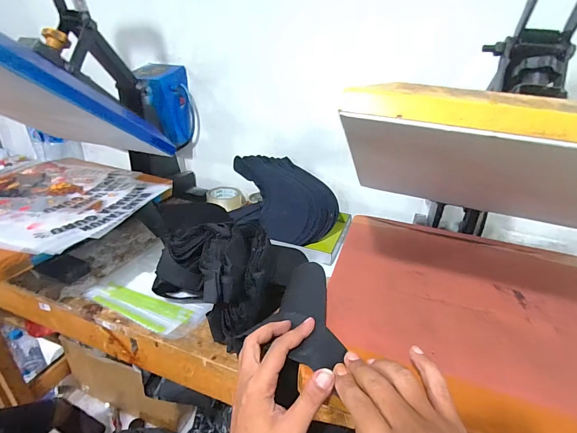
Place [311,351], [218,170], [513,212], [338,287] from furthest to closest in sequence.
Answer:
[218,170], [513,212], [338,287], [311,351]

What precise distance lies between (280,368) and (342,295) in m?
0.133

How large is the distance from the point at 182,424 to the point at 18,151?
3.949 feet

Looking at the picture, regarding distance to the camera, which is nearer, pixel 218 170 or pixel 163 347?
pixel 163 347

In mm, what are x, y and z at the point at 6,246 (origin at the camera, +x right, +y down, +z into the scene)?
(-431, 46, 509)

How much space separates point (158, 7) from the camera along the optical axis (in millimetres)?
858

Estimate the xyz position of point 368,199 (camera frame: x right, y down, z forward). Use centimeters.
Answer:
(21.1, -4.5, 87.6)

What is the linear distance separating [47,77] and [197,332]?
0.451 meters

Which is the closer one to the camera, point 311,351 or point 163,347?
point 311,351

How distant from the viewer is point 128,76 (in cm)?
78.6

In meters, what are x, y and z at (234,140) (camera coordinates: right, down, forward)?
(-0.153, -0.215, 0.935)

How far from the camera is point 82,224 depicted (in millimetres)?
582

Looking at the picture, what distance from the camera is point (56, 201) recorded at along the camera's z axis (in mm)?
658

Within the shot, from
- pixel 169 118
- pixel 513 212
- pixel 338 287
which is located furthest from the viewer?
pixel 169 118

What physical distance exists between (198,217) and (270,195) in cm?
18.6

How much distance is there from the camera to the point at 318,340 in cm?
37.0

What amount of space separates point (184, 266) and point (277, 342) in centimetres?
28.9

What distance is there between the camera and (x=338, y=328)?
1.271 feet

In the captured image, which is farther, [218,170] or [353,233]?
[218,170]

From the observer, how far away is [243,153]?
93.7 centimetres

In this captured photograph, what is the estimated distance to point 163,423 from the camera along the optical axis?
1104 mm

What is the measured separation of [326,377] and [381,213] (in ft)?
2.029

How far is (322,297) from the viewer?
1.421 ft
